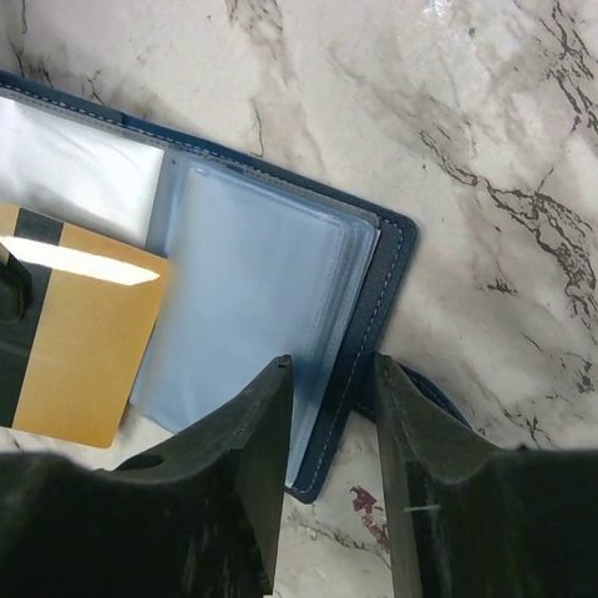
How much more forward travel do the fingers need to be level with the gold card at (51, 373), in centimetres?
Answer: 0.8 centimetres
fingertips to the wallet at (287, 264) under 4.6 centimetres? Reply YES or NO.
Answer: YES
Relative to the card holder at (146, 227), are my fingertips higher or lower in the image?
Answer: Lower
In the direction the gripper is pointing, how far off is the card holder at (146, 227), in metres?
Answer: 0.039 metres
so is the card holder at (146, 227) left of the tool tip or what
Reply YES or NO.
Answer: YES
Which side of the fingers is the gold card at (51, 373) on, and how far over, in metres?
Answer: Left by 0.099 metres
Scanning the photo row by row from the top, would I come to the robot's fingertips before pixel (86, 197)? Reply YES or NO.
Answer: NO
